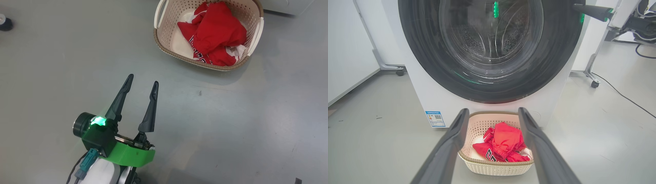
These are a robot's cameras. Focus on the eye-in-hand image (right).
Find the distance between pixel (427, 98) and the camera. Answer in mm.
The camera is 533mm from pixel (427, 98).

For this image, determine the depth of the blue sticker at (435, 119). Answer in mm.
The blue sticker at (435, 119) sits about 605mm away.

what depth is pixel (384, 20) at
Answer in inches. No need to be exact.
About 34in.

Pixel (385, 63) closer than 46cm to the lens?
no

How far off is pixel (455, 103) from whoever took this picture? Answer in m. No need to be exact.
Estimated at 0.54m.

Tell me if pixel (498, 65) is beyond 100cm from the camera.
no

